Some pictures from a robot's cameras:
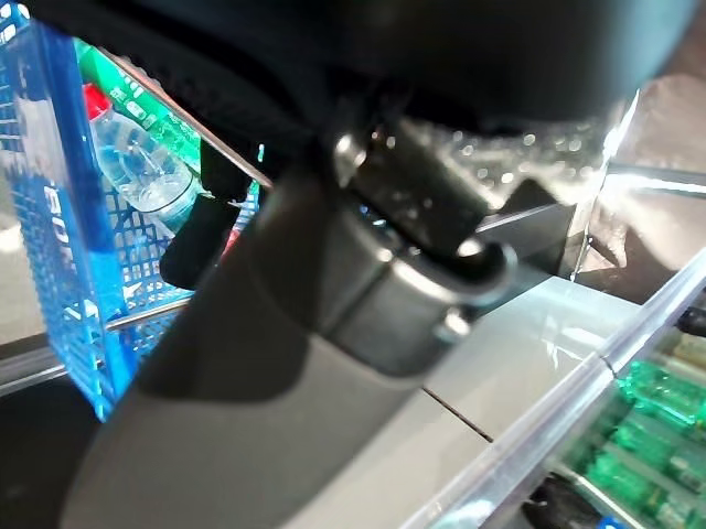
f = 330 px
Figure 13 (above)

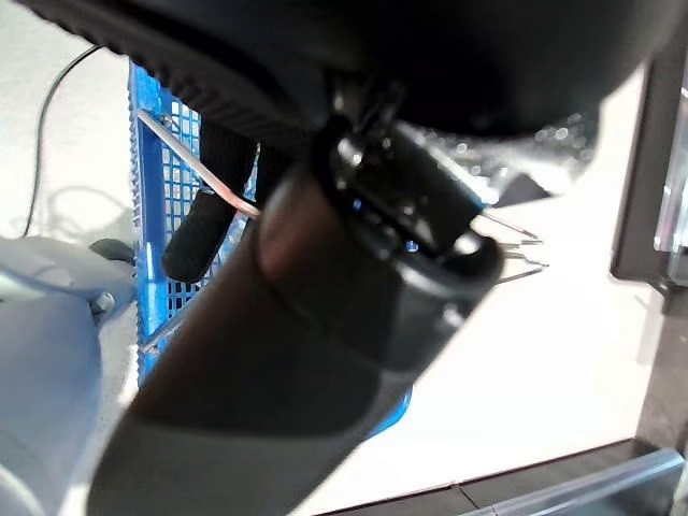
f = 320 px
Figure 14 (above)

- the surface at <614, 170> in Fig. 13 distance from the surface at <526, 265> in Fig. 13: 464 millimetres
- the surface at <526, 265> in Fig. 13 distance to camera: 979 millimetres
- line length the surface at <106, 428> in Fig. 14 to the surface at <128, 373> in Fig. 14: 85 millimetres
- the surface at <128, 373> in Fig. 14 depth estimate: 451 millimetres
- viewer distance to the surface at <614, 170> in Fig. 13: 1067 millimetres
